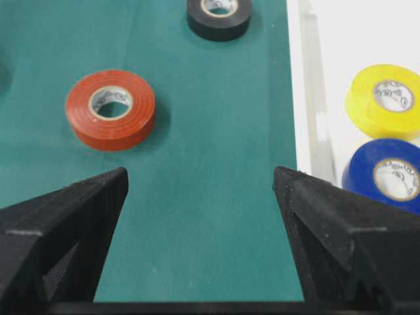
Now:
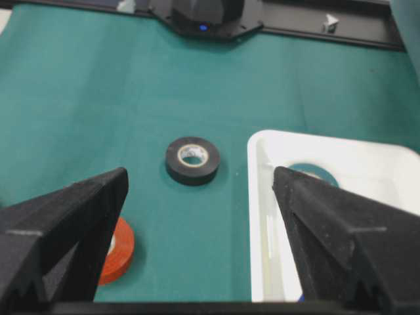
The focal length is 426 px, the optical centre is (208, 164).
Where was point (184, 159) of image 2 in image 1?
[208, 9]
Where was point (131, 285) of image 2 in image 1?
[155, 149]
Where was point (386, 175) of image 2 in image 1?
out of view
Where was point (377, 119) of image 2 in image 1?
out of view
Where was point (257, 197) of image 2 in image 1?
[300, 43]
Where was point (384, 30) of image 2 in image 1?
out of view
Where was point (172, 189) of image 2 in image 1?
[197, 45]
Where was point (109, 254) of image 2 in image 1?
[126, 115]
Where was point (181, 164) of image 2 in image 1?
[206, 14]
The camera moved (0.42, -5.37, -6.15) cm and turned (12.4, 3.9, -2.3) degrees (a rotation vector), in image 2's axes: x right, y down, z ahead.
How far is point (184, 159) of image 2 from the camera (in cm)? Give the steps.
Same point in image 1: (208, 9)
Lens distortion: small
Without the rotation = (208, 9) rotated by (-12.4, -3.9, 2.3) degrees = (184, 107)
Shift in y = 107 - 159 = -52 px
Pixels from centre = 107 - 164 = -57 px
Depth = (focal length × move down - pixels from centre × move ahead) / shift = (426 × (-5.37) - (-57) × (-6.15)) / (-52) = (-2287.62 - 350.55) / (-52) = -2638.17 / (-52) = 50.7 cm
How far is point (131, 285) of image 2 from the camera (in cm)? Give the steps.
Same point in image 1: (155, 149)
Lens distortion: small
Without the rotation = (155, 149) rotated by (-12.4, -3.9, 2.3) degrees = (123, 240)
Shift in y = 240 - 285 = -45 px
Pixels from centre = 240 - 164 = 76 px
Depth = (focal length × move down - pixels from centre × move ahead) / shift = (426 × (-5.37) - 76 × (-6.15)) / (-45) = (-2287.62 - (-467.4)) / (-45) = -1820.22 / (-45) = 40.4 cm
